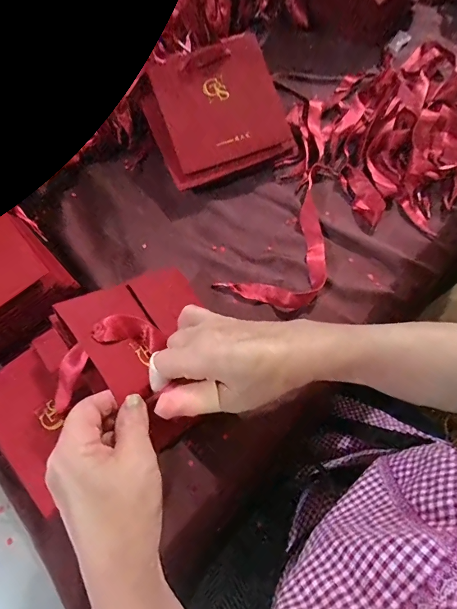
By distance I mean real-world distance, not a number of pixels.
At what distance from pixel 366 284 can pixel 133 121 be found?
366mm

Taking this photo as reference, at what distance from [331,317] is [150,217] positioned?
249 mm

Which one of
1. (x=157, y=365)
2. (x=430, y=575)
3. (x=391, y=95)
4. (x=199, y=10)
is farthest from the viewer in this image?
(x=199, y=10)

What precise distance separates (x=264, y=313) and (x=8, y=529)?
0.310m

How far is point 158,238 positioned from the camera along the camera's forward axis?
432 mm

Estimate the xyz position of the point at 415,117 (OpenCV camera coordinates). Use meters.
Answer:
(0.230, -0.230, 0.444)

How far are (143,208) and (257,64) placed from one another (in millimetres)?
221

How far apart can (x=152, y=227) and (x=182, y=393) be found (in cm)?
24.8

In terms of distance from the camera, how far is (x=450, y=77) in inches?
20.73

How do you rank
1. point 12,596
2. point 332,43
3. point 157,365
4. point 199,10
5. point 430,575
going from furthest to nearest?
1. point 332,43
2. point 199,10
3. point 12,596
4. point 157,365
5. point 430,575

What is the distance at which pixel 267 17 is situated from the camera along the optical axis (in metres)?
0.592

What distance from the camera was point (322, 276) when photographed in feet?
1.308

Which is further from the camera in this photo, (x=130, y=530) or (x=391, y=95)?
(x=391, y=95)

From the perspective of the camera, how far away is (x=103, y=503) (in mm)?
203

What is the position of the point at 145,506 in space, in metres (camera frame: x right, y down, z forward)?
(-0.048, 0.117, 0.210)

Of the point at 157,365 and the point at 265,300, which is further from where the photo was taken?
the point at 265,300

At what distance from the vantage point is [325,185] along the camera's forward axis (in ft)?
1.477

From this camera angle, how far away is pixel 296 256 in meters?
0.413

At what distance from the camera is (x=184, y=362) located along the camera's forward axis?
262mm

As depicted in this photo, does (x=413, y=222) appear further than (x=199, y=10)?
No

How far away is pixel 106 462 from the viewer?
0.715 ft

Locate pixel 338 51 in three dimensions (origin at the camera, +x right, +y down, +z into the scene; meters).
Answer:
(0.178, -0.409, 0.584)

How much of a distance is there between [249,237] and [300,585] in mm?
328
